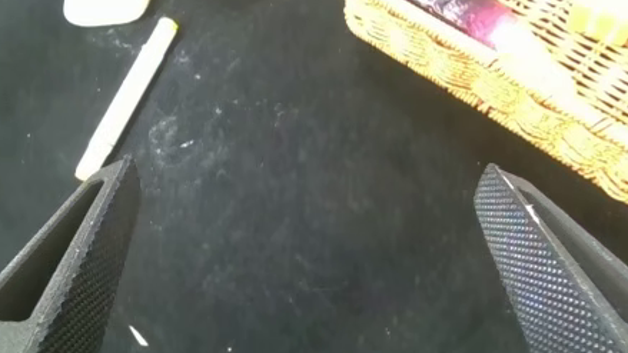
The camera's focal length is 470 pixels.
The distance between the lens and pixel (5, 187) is 40.4 centimeters.
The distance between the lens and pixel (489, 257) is 27.6 centimeters.
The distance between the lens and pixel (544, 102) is 23.1 centimeters.
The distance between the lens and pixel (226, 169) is 34.6 centimeters.
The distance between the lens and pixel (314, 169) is 32.6 centimeters.
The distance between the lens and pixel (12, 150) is 41.4 centimeters.
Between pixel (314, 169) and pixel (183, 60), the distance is 15.5 centimeters.
